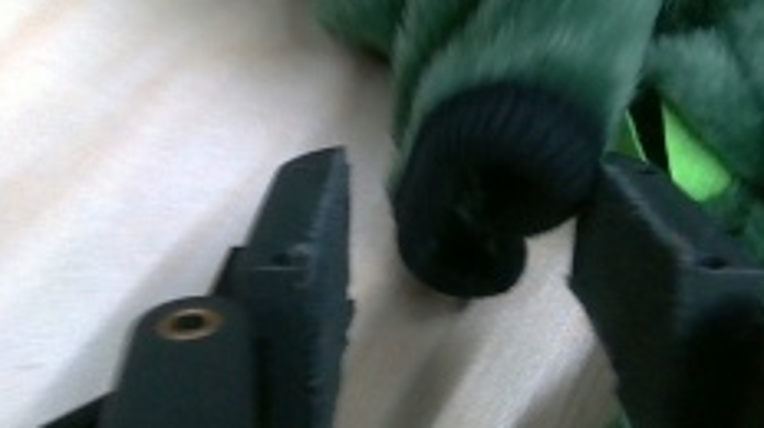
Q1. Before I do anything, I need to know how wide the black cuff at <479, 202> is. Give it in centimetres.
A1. 2.3 cm

